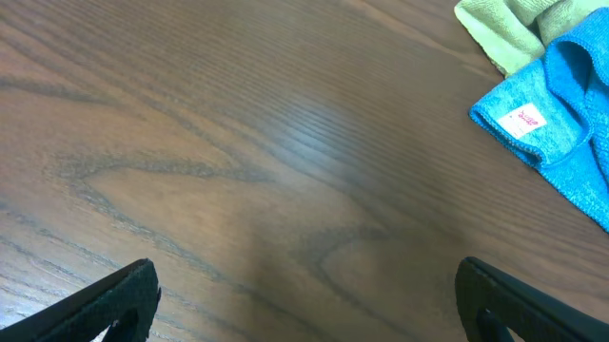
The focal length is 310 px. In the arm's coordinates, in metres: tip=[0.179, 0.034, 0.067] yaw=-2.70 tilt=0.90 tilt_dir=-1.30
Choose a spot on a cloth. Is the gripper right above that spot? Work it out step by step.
Cloth: pixel (512, 27)
Where the gripper would land: (269, 297)
Offset right in the image ≈ 0.206 m
Offset up in the image ≈ 0.231 m
Image right, in the arm's axes = (cos(yaw), sin(yaw)) = (cos(-2.70), sin(-2.70)) = (-0.904, -0.427)
Image up, in the arm's axes = (-sin(yaw), cos(yaw)) = (0.427, -0.904)
Move = offset right * image right + offset up * image up = 0.206 * (-0.904, -0.427) + 0.231 * (0.427, -0.904) = (-0.088, -0.297) m
Target = tip + move = (0.179, 0.034) + (-0.088, -0.297) = (0.091, -0.263) m
Length of the move = sqrt((-0.088)^2 + (-0.297)^2) = 0.310 m
Lined up (within 0.02 m)? 0.310 >= 0.02, so no
